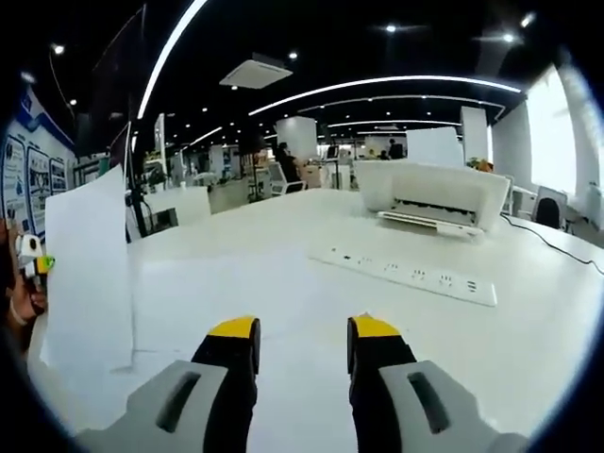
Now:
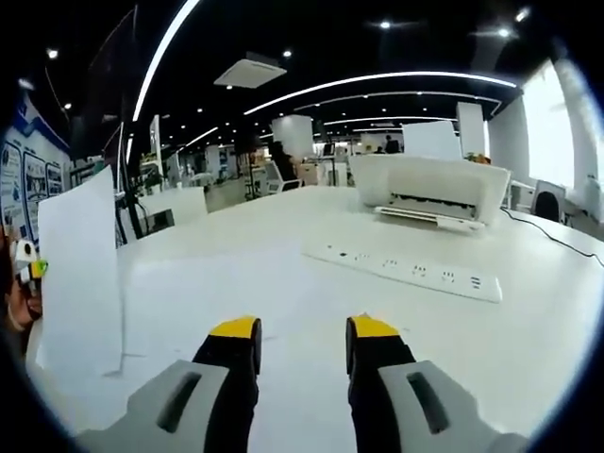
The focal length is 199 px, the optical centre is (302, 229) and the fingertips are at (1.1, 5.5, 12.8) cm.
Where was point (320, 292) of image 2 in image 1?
[325, 293]
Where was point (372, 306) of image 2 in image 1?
[373, 306]
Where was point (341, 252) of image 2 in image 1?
[344, 255]
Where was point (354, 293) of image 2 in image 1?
[356, 295]
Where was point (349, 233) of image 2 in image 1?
[352, 237]
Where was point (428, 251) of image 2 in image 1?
[428, 256]
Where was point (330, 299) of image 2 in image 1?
[335, 300]
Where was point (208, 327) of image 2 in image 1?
[208, 327]
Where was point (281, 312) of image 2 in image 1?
[283, 314]
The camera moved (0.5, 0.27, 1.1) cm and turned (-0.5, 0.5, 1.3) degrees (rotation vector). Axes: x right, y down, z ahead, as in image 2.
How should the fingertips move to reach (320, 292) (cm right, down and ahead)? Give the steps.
In image 1: (325, 293)
Lens distortion: small
With the camera's turn undone = (325, 293) rotated by (0.5, -0.5, -1.3) degrees = (325, 291)
Disparity in x = 325 - 320 = 5 px, too small to triangulate
Estimated depth ≈ 21.5 cm
Right of the camera ≈ 2.0 cm
Down from the camera ≈ 7.1 cm
From the fingertips = (right, down, depth) - fingertips = (2.0, 7.1, 21.5) - (1.1, 5.5, 12.8) = (0.9, 1.6, 8.7) cm
Between the fingers? no
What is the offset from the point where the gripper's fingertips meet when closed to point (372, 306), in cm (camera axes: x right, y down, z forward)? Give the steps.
In image 1: (373, 306)
Lens distortion: small
With the camera's turn undone = (373, 306) rotated by (0.5, -0.5, -1.3) degrees = (373, 302)
Disparity in y = 302 - 306 = -4 px, too small to triangulate
Estimated depth ≈ 18.2 cm
Right of the camera ≈ 7.1 cm
Down from the camera ≈ 7.8 cm
From the fingertips = (right, down, depth) - fingertips = (7.1, 7.8, 18.2) - (1.1, 5.5, 12.8) = (6.0, 2.3, 5.4) cm
Between the fingers? no
